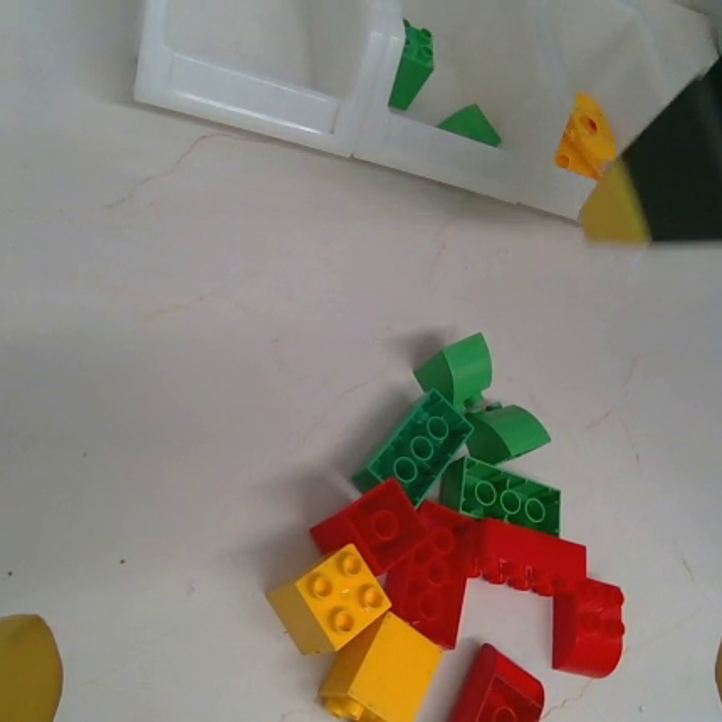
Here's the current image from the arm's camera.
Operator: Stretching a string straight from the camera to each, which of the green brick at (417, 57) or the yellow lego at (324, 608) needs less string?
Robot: the yellow lego
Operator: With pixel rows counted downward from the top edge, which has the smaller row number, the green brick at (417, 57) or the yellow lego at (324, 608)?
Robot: the green brick
